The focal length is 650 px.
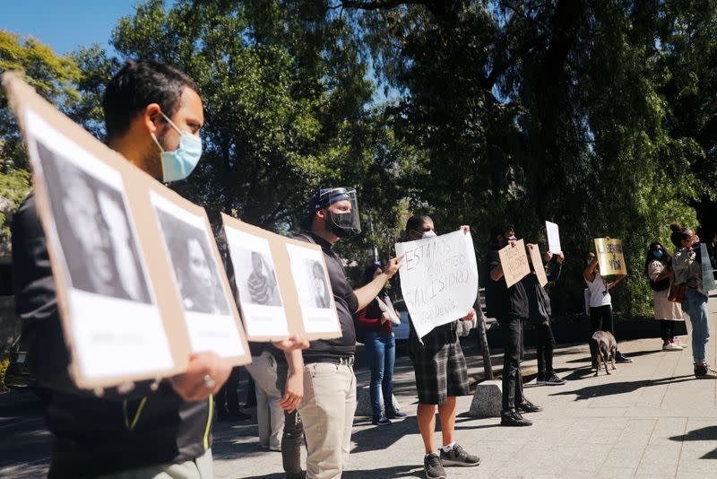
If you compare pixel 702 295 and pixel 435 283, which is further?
pixel 702 295

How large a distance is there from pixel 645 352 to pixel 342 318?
9.49 meters

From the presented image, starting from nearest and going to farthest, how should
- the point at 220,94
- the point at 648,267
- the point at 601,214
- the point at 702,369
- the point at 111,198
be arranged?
the point at 111,198 < the point at 702,369 < the point at 648,267 < the point at 601,214 < the point at 220,94

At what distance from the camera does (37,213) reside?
1461 mm

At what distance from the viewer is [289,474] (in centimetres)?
457

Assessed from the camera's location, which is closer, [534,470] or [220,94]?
[534,470]

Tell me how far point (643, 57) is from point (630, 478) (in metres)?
11.6

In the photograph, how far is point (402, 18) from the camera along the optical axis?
46.8ft

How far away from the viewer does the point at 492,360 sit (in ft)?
41.5

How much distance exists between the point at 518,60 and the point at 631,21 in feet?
7.60

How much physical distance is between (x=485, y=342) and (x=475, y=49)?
16.3 ft

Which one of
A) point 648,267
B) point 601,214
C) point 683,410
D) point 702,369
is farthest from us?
point 601,214

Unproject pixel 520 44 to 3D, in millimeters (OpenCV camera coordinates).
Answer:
(3450, -4158, 13875)

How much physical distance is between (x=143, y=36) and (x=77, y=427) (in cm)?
2223

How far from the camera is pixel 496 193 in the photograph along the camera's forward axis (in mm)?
12180

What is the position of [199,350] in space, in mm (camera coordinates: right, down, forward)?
(-341, 237, 1394)

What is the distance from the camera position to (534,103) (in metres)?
13.6

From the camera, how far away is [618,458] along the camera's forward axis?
5039mm

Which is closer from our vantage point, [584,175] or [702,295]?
[702,295]

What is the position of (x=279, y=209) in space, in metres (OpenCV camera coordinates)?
(-3.05, -1.15, 24.98)

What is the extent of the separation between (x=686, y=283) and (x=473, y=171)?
4854 mm

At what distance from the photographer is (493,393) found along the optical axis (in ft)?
23.3

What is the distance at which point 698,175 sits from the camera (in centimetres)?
2947
